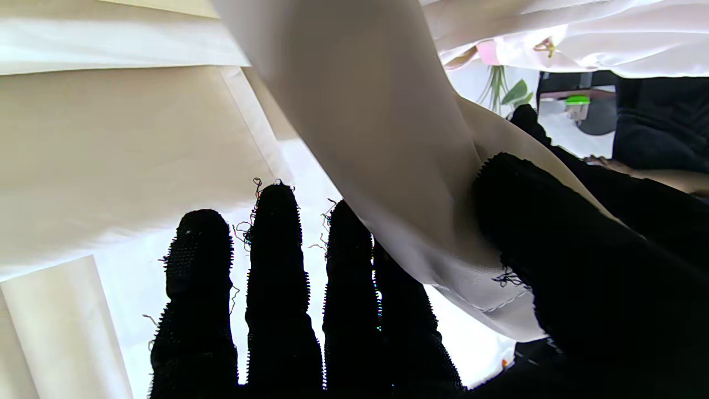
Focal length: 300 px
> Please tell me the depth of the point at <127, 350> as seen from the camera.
The camera is 394 millimeters from the point at <127, 350>.
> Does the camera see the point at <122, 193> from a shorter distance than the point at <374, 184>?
Nope.
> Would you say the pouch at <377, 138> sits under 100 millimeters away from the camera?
Yep.
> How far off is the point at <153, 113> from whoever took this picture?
402 millimeters or so.
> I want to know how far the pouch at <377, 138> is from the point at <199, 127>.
About 419 millimeters apart.
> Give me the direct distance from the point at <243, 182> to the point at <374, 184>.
~416 millimeters
